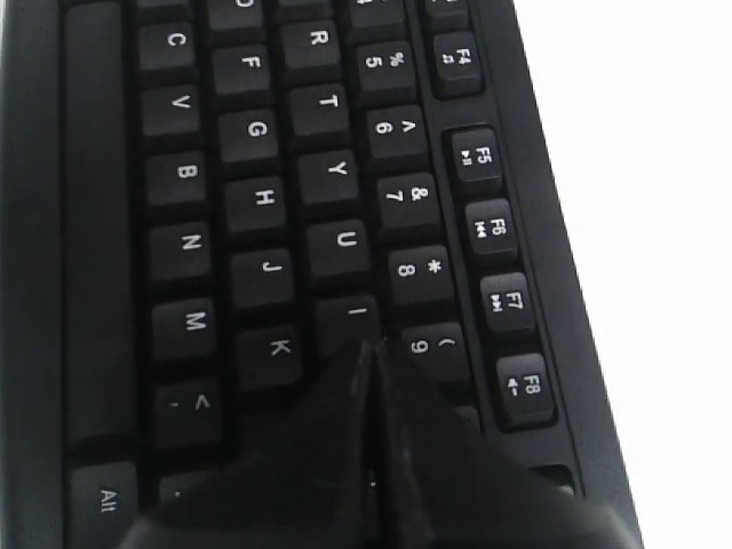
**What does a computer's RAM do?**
Temporarily stores data in use

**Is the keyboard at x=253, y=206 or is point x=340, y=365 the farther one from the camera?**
keyboard at x=253, y=206

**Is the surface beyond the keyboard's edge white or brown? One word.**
White

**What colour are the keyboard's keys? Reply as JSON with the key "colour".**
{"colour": "black"}

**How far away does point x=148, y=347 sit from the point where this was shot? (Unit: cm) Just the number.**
13.3

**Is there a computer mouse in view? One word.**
No

